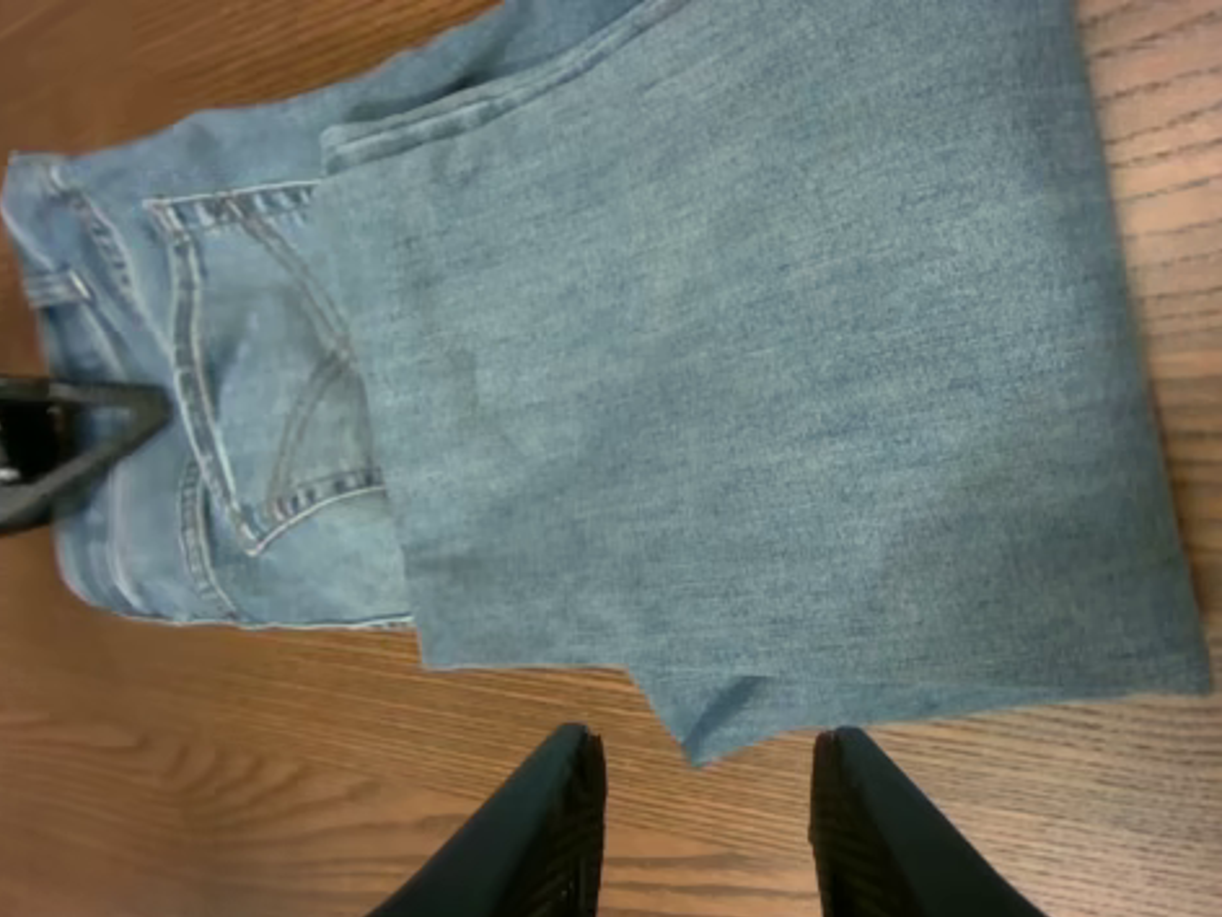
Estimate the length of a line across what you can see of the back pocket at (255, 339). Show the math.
Actual size ≈ 12.8 cm
Opposite edges: (220, 194), (300, 519)
Size in pixels = sqrt((300 - 220)^2 + (519 - 194)^2) = 335 px
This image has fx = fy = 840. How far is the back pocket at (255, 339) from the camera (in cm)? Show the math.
Distance from the camera = focal length * actual size / size in pixels = 840 * 12.8 / 335 = 32.1 cm
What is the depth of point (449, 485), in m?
0.289
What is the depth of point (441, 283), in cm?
27.8
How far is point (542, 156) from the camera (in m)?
0.260
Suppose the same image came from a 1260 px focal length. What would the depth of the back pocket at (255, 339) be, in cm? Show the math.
Distance from the camera = focal length * actual size / size in pixels = 1260 * 12.8 / 335 = 48.1 cm
